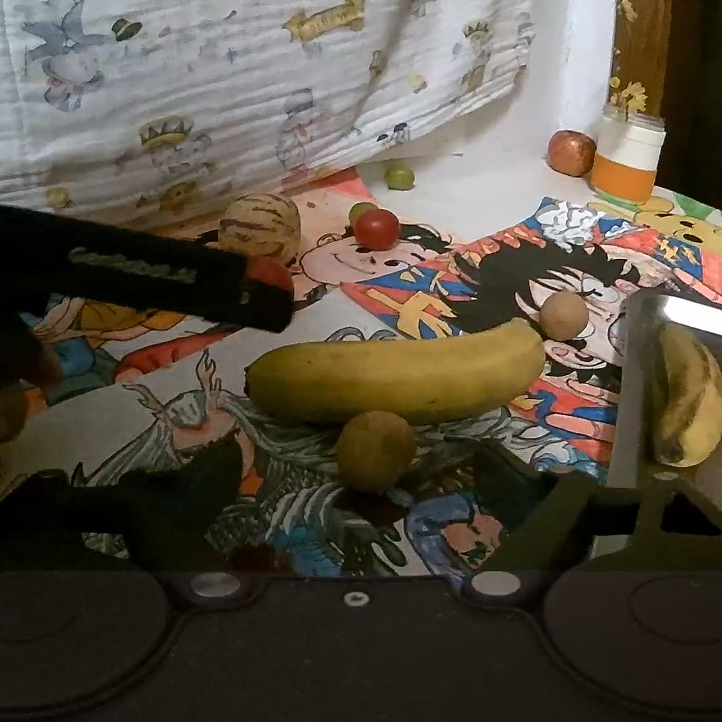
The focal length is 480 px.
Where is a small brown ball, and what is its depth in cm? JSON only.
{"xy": [566, 313], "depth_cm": 23.4}
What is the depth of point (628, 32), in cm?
45.2
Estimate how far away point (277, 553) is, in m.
0.136
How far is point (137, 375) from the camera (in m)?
0.207
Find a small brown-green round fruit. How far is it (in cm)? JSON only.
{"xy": [377, 440], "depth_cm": 15.3}
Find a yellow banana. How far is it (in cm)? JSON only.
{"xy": [445, 380], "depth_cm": 17.1}
